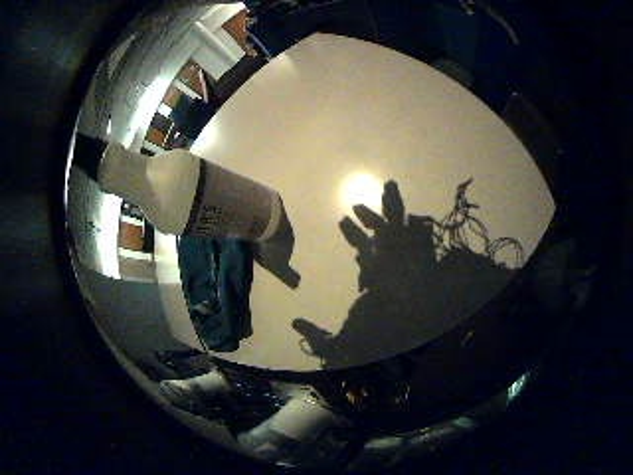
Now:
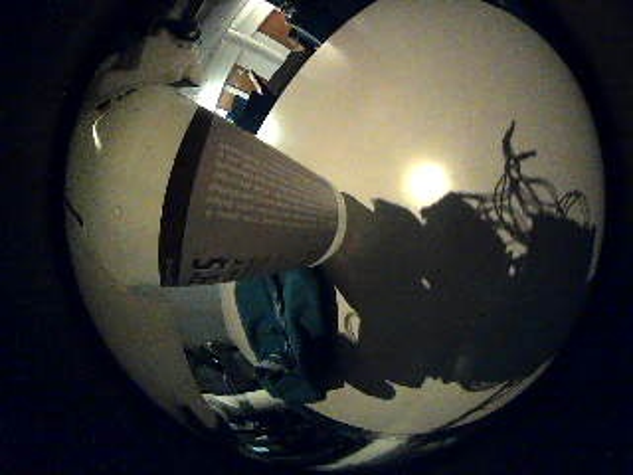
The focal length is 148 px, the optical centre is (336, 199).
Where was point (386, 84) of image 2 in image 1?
[252, 132]
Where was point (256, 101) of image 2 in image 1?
[200, 102]
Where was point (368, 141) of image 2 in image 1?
[236, 166]
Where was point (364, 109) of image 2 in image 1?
[240, 147]
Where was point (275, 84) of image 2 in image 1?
[223, 86]
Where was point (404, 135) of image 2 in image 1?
[246, 164]
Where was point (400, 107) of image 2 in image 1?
[250, 148]
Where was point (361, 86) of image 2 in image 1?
[244, 130]
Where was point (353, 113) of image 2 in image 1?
[235, 148]
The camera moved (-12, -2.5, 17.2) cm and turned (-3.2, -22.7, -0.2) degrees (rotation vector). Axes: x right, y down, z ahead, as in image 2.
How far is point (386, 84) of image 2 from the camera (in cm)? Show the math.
In image 1: (252, 132)
Lens distortion: too large to triangulate
Depth ≈ 14.1 cm
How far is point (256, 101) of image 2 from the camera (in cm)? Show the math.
In image 1: (200, 102)
Lens distortion: too large to triangulate
Depth ≈ 132.0 cm
